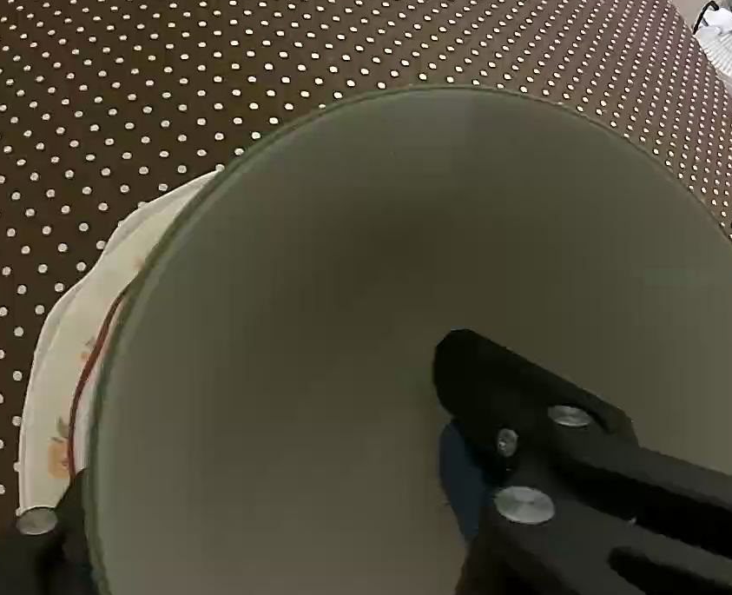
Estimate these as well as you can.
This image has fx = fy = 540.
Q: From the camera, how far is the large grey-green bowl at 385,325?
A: That's 10.5cm.
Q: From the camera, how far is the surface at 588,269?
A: That's 10.7cm.
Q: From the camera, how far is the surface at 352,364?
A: That's 10.2cm.
